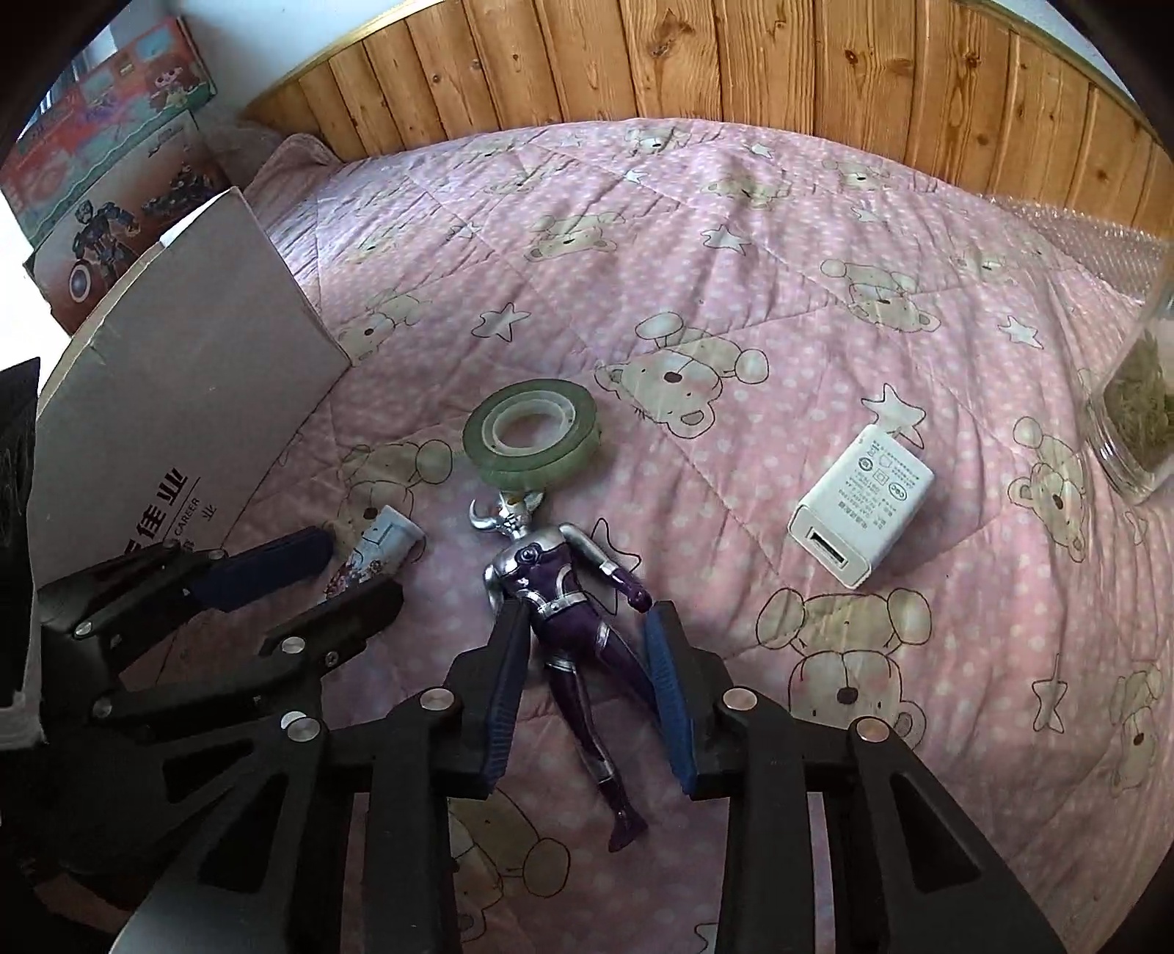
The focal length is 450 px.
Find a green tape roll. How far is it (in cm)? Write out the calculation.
Pixel: (503, 465)
Endpoints: (463, 443), (598, 428)
Size in pixels = √((598 - 463)² + (443 - 428)²) = 136 px
True size ≈ 4.9 cm
Distance from the camera = focal length × true size / size in pixels = 450 × 4.9 / 136 = 16.2 cm
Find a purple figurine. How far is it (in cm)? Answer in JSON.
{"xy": [536, 568], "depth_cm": 12.9}
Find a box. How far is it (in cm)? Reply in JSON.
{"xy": [205, 428], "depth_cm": 14.4}
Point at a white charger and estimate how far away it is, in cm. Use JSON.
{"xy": [862, 505], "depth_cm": 11.1}
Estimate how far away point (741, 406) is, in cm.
15.5
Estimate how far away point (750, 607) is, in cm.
12.1
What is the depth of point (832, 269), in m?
0.188
